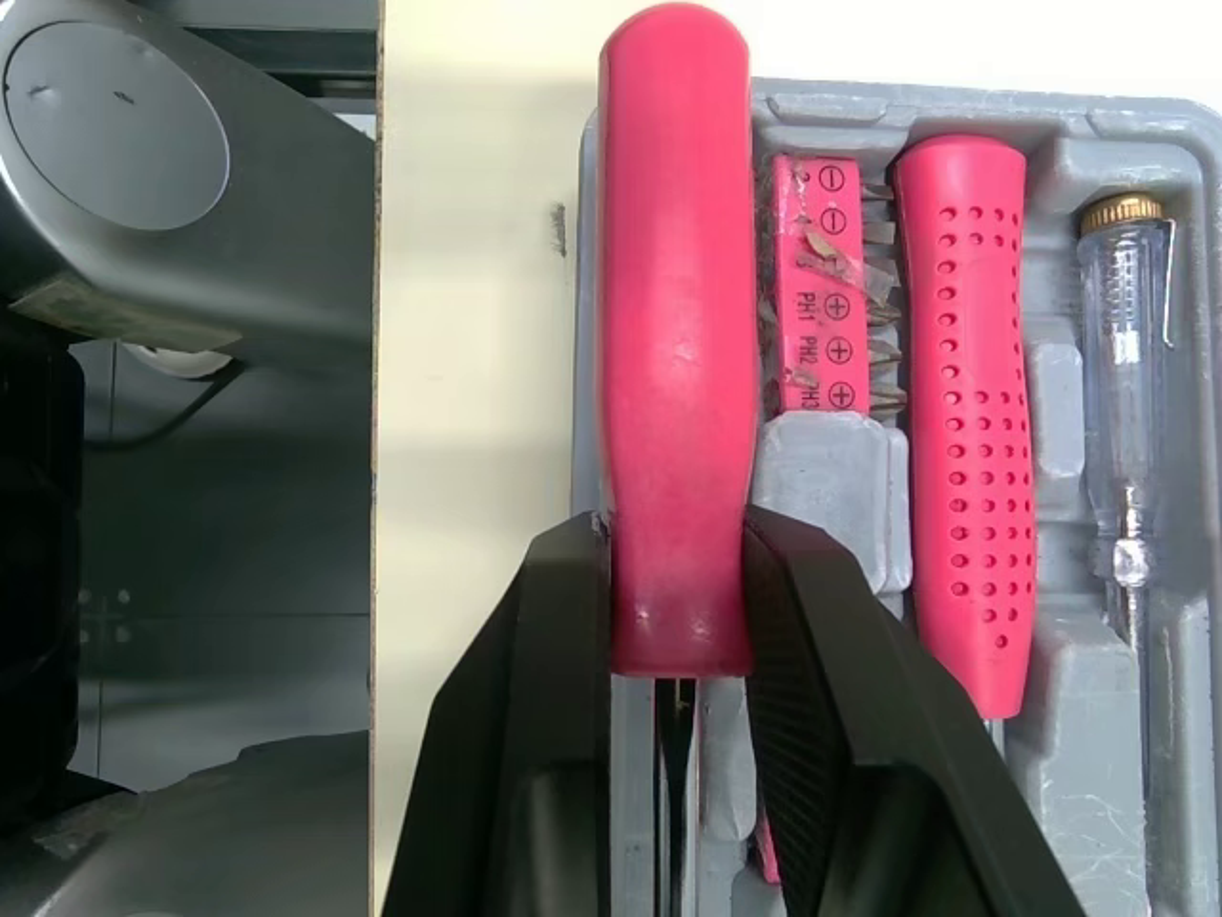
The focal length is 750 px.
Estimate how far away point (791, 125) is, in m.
0.13
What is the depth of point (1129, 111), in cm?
12.8
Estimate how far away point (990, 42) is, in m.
0.16
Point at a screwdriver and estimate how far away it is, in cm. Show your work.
Location: (676, 230)
Opposite edges: (604, 460), (751, 460)
Span in pixels = 751 - 604 = 147 px
Real span ≈ 1.8 cm
Depth = focal length · real span / span in pixels = 750 · 1.8 / 147 = 9.2 cm
